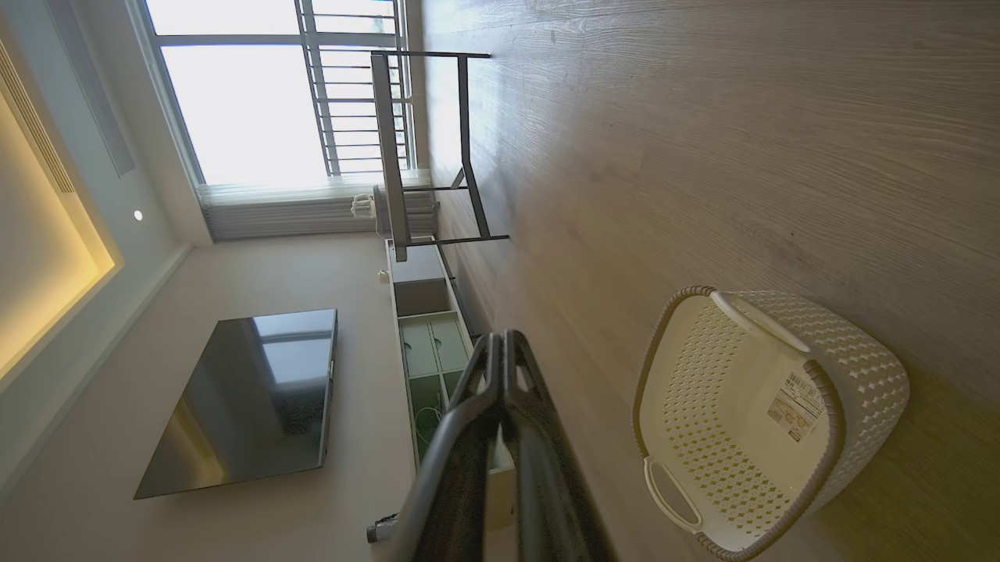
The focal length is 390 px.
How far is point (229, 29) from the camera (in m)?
2.975
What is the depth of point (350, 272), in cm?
293.6
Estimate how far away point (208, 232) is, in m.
3.344
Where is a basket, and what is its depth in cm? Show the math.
Pixel: (772, 395)
Edges: (665, 513), (825, 309)
Apparent size = √((825 − 665)² + (513 − 309)²) = 259 px
True size ≈ 32.2 cm
Depth = focal length × true size ÷ apparent size = 390 × 32.2 ÷ 259 = 48.5 cm
